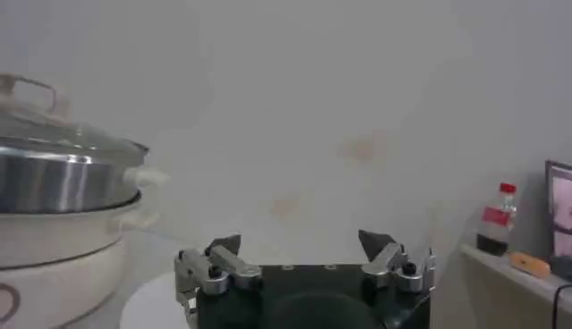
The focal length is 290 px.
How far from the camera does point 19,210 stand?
0.908 ft

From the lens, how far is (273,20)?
654 mm

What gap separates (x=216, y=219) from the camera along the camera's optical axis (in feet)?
2.295

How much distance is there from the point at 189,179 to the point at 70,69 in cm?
37.0

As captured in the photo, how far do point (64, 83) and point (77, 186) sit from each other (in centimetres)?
50.6

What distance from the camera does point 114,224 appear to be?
0.362m

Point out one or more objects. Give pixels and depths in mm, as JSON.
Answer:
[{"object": "steamer", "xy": [62, 223], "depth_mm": 307}]

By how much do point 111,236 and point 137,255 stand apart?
230 millimetres

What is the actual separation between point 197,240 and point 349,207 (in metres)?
0.376

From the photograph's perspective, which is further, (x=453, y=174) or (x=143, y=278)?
(x=453, y=174)

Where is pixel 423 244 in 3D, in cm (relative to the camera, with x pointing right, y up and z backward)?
(33.8, -18.9, -72.5)

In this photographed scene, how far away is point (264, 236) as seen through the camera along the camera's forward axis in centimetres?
70.6

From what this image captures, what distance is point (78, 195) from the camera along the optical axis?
0.313 metres

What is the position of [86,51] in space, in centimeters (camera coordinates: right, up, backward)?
(-46.1, 26.8, -65.7)

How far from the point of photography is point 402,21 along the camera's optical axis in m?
0.662

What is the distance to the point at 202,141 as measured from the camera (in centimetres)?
68.1
